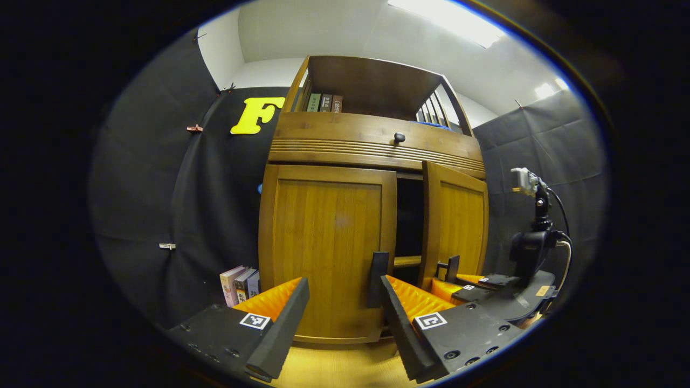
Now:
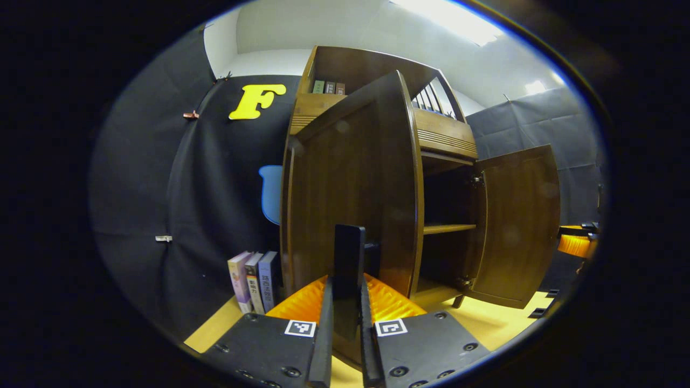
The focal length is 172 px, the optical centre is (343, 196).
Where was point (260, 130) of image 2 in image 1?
[260, 145]
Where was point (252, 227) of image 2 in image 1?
[252, 242]
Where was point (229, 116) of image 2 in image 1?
[231, 131]
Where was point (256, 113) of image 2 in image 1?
[257, 128]
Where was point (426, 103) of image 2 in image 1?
[431, 113]
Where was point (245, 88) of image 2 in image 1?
[246, 101]
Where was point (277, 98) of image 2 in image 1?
[278, 112]
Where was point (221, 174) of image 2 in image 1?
[222, 189]
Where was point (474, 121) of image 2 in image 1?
[486, 131]
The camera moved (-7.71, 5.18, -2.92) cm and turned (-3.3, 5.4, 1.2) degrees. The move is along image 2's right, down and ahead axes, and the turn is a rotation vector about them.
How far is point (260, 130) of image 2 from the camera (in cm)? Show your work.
Match in image 1: (260, 145)
Lens distortion: too large to triangulate
Depth by eye ≈ 72.3 cm
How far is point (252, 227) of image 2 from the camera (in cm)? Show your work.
Match in image 1: (252, 242)
Lens distortion: too large to triangulate
Depth by eye ≈ 68.0 cm
